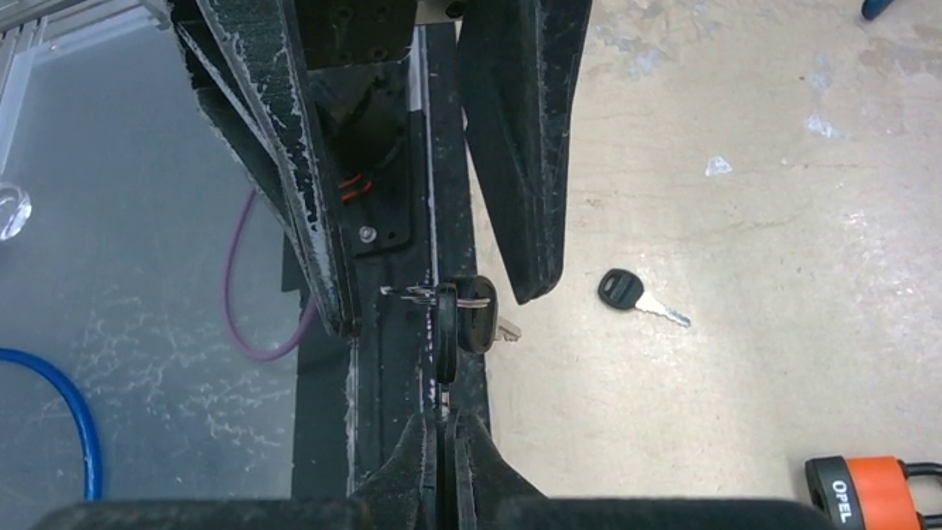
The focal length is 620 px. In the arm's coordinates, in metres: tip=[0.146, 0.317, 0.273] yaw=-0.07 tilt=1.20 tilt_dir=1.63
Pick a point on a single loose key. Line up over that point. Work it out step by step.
Single loose key: at (640, 296)
Where the gripper would land: (585, 478)
Offset right in the image ≈ 0.044 m
Offset up in the image ≈ 0.114 m
Image right, in the arm's axes = (cos(yaw), sin(yaw)) = (cos(-0.07), sin(-0.07)) = (0.998, -0.070)
Image up, in the arm's axes = (-sin(yaw), cos(yaw)) = (0.070, 0.998)
Move = offset right · image right + offset up · image up = 0.044 · (0.998, -0.070) + 0.114 · (0.070, 0.998) = (0.052, 0.111) m
Goal = tip + move = (0.146, 0.317) + (0.052, 0.111) = (0.198, 0.428) m
Distance to move = √(0.052² + 0.111²) = 0.123 m
Lined up before moving (within 0.02 m)? 0.123 ≥ 0.02, so no
